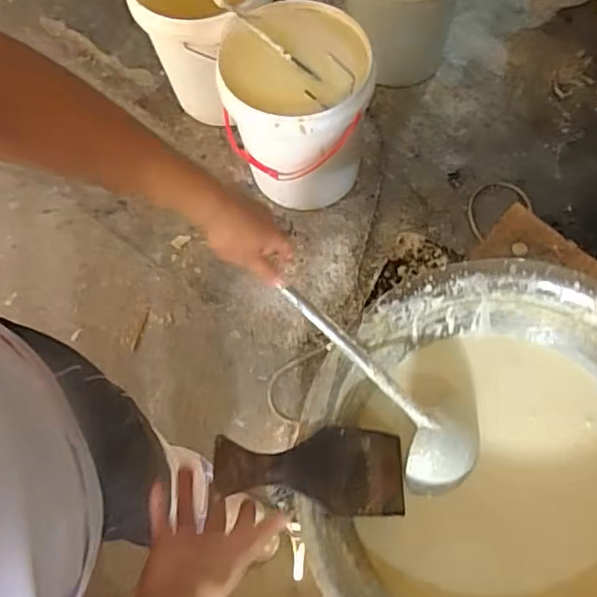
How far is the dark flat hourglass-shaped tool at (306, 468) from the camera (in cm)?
57.6
